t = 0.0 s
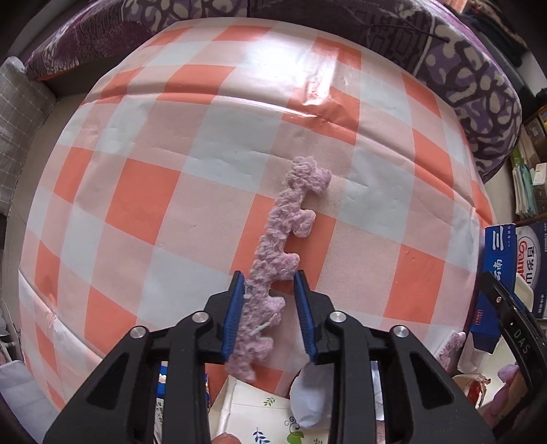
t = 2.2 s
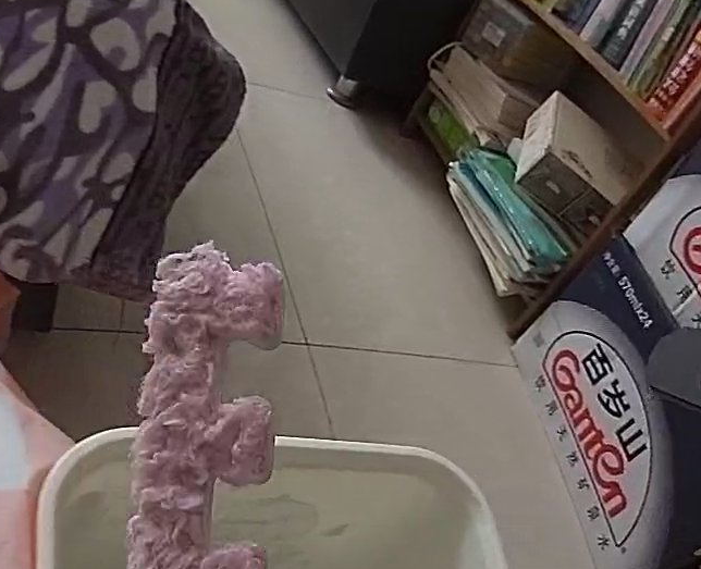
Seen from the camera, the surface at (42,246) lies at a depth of forty centimetres.
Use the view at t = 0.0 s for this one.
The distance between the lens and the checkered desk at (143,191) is thirteen centimetres.
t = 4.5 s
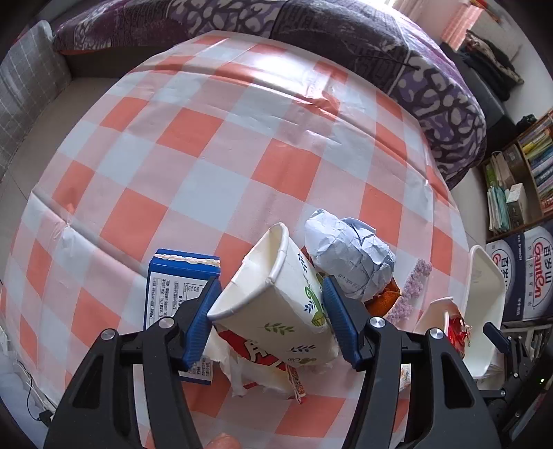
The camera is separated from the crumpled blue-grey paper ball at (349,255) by thirteen centimetres.
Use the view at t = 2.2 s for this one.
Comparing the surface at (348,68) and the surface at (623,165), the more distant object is the surface at (348,68).
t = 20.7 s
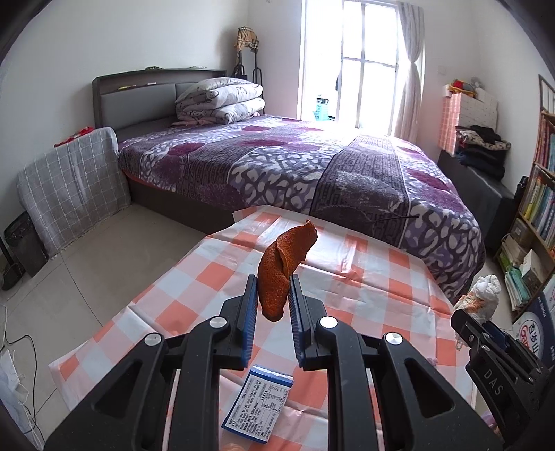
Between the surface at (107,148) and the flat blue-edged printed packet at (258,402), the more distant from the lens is the surface at (107,148).
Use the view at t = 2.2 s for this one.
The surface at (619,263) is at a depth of seventy-five centimetres.
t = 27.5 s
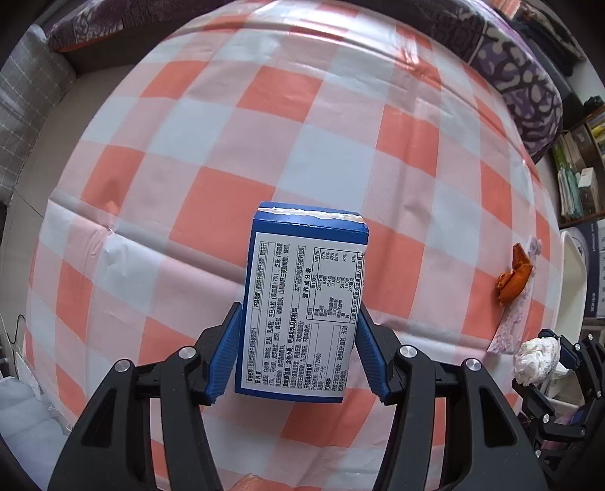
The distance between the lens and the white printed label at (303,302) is ten centimetres.
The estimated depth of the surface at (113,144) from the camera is fourteen centimetres.
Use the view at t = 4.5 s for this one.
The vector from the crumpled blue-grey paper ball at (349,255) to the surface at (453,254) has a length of twenty-two centimetres.
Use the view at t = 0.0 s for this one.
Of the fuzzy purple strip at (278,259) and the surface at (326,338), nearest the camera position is the surface at (326,338).
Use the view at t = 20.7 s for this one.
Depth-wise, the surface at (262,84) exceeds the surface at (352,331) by two hundred eighteen centimetres.
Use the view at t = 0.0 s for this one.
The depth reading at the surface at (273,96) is fourteen centimetres.
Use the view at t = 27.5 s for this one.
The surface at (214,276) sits thirteen centimetres from the camera.
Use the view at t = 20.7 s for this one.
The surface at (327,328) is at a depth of seven centimetres.
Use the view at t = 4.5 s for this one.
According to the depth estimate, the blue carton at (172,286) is fourteen centimetres from the camera.
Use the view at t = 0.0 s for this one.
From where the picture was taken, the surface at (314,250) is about thirteen centimetres away.
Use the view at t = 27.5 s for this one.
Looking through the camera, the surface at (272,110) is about fifteen centimetres away.
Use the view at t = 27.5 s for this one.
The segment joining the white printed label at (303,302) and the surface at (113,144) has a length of twenty centimetres.
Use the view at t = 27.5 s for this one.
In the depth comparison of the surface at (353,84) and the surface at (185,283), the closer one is the surface at (185,283).
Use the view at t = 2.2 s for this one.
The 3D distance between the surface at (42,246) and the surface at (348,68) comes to eighty-four centimetres.
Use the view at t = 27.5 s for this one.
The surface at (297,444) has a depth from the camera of twelve centimetres.
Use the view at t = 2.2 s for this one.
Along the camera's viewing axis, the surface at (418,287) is ninety centimetres out.
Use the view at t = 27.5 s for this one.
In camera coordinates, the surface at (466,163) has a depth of sixteen centimetres.
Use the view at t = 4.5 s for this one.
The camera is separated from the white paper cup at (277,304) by nine centimetres.
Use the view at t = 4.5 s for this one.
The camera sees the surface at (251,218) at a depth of eighteen centimetres.
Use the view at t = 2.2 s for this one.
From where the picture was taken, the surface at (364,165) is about one hundred eight centimetres away.
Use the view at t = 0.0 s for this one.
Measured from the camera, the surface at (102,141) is fourteen centimetres away.
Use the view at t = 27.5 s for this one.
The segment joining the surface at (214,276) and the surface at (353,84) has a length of nineteen centimetres.
